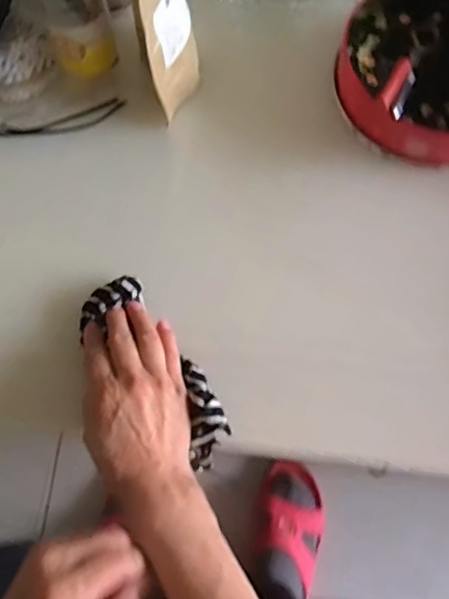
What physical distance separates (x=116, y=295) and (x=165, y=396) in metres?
0.096

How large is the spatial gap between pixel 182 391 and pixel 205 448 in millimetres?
49

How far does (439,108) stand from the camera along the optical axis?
51.9cm

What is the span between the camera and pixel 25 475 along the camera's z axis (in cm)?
93.4

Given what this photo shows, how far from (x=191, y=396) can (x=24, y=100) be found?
338 mm

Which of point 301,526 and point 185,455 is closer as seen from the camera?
point 185,455

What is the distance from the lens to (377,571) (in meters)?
0.917

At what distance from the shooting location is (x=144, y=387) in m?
0.418

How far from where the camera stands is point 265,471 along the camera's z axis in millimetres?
846

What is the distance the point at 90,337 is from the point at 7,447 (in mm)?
553

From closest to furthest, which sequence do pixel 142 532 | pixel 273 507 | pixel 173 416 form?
pixel 142 532
pixel 173 416
pixel 273 507

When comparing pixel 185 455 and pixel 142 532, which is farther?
pixel 185 455

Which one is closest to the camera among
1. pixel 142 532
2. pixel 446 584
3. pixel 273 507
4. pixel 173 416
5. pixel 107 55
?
pixel 142 532

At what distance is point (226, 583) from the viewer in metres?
0.354

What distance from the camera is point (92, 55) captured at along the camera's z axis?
50.7 centimetres

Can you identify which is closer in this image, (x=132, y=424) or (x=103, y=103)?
(x=132, y=424)

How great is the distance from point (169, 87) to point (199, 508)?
0.355 meters

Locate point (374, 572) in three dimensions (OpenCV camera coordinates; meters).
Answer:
(0.234, 0.421, 0.917)

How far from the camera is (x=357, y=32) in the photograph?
0.555m

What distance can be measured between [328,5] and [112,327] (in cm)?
41.2

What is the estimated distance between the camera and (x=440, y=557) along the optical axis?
894 mm

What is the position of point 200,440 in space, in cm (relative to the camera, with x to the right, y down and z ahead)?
(-1.9, 11.0, 45.0)

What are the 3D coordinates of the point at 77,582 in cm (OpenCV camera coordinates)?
(-8.5, 16.1, 33.6)
